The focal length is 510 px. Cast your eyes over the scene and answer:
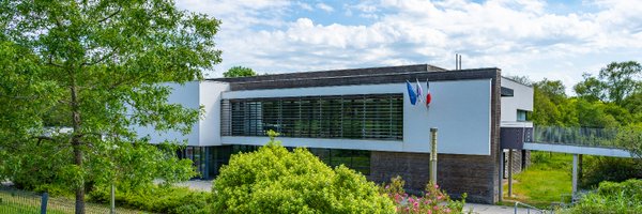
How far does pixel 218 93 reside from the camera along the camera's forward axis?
27.7m

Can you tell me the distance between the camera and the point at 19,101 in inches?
431

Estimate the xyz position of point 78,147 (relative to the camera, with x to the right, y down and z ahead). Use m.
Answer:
(-5.90, 0.98, 12.36)

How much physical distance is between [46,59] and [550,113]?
3980 centimetres

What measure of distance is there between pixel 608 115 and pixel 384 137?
2744cm

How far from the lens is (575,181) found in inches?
799

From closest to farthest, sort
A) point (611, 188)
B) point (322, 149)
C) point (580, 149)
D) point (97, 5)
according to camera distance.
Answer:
point (97, 5), point (611, 188), point (580, 149), point (322, 149)

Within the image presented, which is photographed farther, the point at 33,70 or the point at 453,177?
the point at 453,177

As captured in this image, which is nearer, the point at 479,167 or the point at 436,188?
the point at 436,188

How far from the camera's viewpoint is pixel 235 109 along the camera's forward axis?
2745cm

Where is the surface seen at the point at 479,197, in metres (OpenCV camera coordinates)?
(6.45, 3.67, 20.59)

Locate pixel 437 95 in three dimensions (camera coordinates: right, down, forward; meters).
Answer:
(4.78, -0.46, 20.91)

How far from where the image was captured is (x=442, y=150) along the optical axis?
20781 millimetres

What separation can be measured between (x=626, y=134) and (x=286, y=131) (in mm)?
14705

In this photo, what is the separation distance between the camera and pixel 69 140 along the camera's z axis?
1233cm

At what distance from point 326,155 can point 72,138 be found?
14081 mm

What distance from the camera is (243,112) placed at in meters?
27.0

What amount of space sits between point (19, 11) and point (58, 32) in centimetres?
162

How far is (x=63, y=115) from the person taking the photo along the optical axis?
1343cm

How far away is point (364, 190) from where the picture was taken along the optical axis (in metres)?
8.10

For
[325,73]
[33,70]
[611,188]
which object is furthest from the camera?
[325,73]

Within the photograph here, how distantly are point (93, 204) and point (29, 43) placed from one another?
9654 mm
